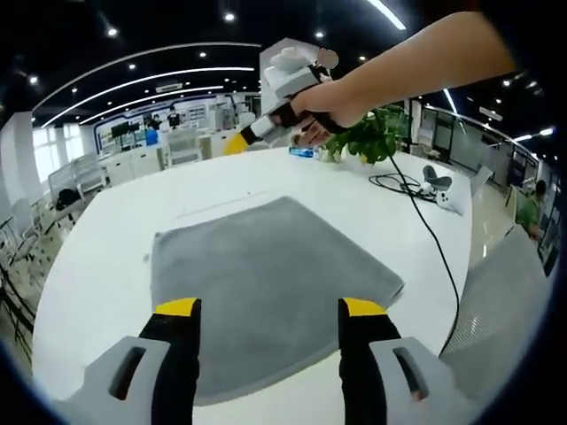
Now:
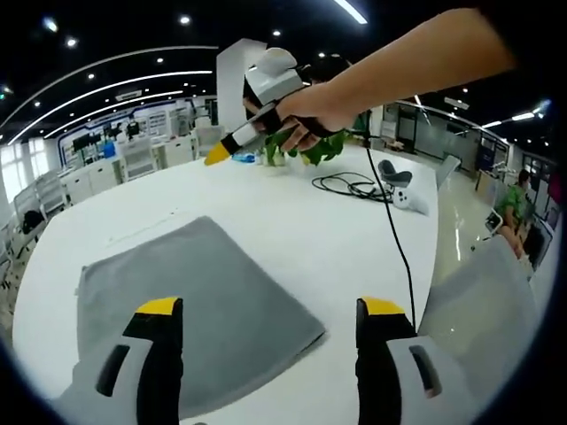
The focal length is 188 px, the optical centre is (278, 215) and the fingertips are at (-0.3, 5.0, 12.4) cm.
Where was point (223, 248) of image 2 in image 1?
[309, 222]
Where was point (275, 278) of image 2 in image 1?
[360, 247]
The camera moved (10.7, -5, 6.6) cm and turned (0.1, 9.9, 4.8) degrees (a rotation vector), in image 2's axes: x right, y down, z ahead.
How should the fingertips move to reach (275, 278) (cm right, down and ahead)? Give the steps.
Same point in image 1: (360, 247)
Lens distortion: too large to triangulate
Depth by eye ~ 29.2 cm
Right of the camera ~ -0.4 cm
Down from the camera ~ 10.3 cm
Offset = (right, down, depth) - fingertips = (-0.4, 10.3, 29.2) - (-0.3, 5.0, 12.4) = (-0.1, 5.3, 16.8) cm
Is that point where the fingertips would close? no
